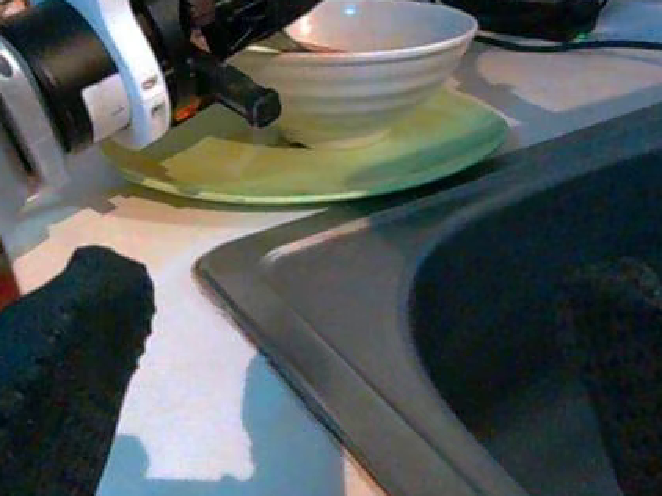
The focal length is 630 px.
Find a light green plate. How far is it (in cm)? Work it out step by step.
Pixel: (212, 159)
Opposite edges: (114, 164), (502, 139)
Size in the image = sqrt((502 - 114)**2 + (164 - 139)**2) = 389 px
Physical size ~ 20.5 cm
Distance from the camera = focal length * physical size / size in the image = 630 * 20.5 / 389 = 33.2 cm
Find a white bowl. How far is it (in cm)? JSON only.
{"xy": [341, 98], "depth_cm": 30.2}
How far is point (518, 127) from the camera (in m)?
0.389
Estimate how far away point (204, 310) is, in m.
0.239
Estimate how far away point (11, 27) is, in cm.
20.5
